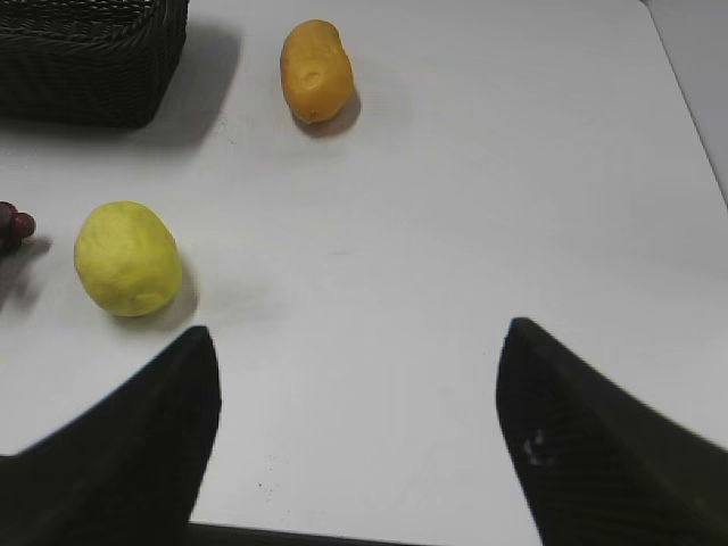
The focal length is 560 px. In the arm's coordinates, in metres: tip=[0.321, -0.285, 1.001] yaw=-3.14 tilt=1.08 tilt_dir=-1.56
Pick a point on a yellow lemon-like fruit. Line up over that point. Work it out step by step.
Yellow lemon-like fruit: pixel (129, 257)
Where the gripper would land: below the image
Offset right in the image ≈ -0.135 m
Offset up in the image ≈ 0.149 m
Image right, in the arm's axes = (cos(yaw), sin(yaw)) = (cos(-3.14), sin(-3.14)) = (-1.000, -0.002)
Image up, in the arm's axes = (-sin(yaw), cos(yaw)) = (0.002, -1.000)
Move = offset right * image right + offset up * image up = -0.135 * (-1.000, -0.002) + 0.149 * (0.002, -1.000) = (0.135, -0.149) m
Goal = tip + move = (0.321, -0.285) + (0.135, -0.149) = (0.456, -0.434) m
Distance to move = sqrt(0.135^2 + (-0.149)^2) = 0.201 m
Lined up already (within 0.02 m)? 0.201 >= 0.02, so no
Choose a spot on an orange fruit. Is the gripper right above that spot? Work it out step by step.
Orange fruit: pixel (316, 71)
Where the gripper would land: below the image
Offset right in the image ≈ -0.030 m
Offset up in the image ≈ 0.343 m
Image right, in the arm's axes = (cos(yaw), sin(yaw)) = (cos(-3.14), sin(-3.14)) = (-1.000, -0.002)
Image up, in the arm's axes = (-sin(yaw), cos(yaw)) = (0.002, -1.000)
Move = offset right * image right + offset up * image up = -0.030 * (-1.000, -0.002) + 0.343 * (0.002, -1.000) = (0.031, -0.343) m
Goal = tip + move = (0.321, -0.285) + (0.031, -0.343) = (0.352, -0.628) m
Distance to move = sqrt(0.031^2 + (-0.343)^2) = 0.344 m
Lined up (within 0.02 m)? 0.344 >= 0.02, so no
